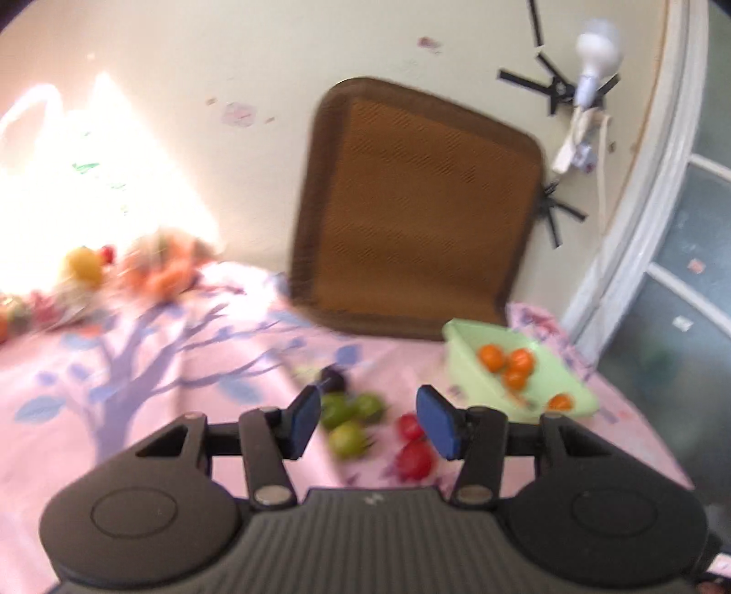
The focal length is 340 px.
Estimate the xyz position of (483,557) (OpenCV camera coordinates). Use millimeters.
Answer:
(18, 39, 42)

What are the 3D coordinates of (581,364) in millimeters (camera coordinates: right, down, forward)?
(398, 96, 561)

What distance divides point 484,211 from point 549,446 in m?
0.468

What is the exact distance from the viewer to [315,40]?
0.994 ft

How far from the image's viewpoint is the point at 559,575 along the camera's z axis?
36 millimetres

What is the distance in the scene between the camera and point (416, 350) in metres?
0.422

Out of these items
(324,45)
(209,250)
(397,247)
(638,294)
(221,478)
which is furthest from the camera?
(638,294)

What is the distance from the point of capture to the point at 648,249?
0.537 meters

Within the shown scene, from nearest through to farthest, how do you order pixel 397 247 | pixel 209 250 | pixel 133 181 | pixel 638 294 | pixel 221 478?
1. pixel 221 478
2. pixel 133 181
3. pixel 209 250
4. pixel 397 247
5. pixel 638 294

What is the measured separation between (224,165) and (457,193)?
31.7cm

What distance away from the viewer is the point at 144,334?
268mm

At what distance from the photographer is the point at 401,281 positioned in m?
0.499

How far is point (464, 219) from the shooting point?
0.481m

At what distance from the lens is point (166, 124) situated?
30.0cm

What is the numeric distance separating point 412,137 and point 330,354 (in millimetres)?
289

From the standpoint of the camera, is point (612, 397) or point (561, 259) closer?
point (612, 397)

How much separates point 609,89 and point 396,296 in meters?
0.609

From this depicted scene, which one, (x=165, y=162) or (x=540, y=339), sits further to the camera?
(x=540, y=339)

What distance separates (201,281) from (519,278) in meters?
0.548

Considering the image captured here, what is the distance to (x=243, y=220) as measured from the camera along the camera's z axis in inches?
15.89

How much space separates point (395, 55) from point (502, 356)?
1.359 feet

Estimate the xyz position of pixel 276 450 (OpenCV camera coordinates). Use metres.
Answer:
(-0.024, 0.034, 0.077)

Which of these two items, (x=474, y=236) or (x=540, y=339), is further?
(x=540, y=339)
